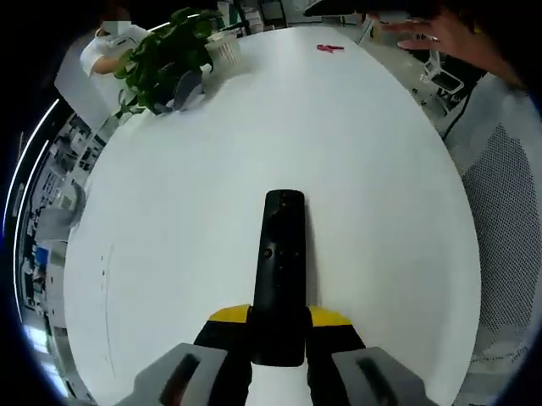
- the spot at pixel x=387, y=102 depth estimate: 21.9 centimetres.
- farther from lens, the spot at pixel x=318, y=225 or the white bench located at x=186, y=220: The white bench located at x=186, y=220.
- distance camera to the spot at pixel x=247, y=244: 17.4 centimetres.
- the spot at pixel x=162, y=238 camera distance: 19.9 centimetres.
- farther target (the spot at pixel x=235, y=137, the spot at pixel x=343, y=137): The spot at pixel x=235, y=137.
